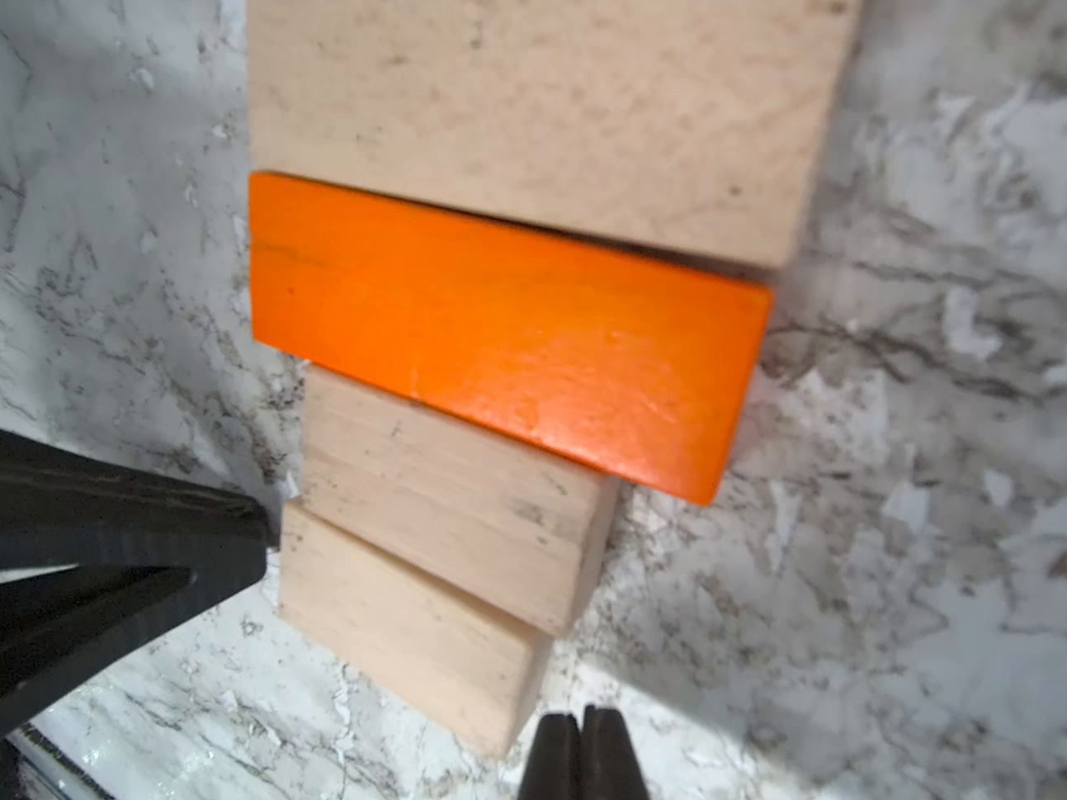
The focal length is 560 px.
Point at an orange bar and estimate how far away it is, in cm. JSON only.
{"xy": [586, 347], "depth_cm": 7.8}
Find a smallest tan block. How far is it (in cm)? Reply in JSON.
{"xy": [459, 657], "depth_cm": 10.0}
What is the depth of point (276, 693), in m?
0.158
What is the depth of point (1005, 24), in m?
0.063
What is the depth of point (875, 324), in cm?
7.5
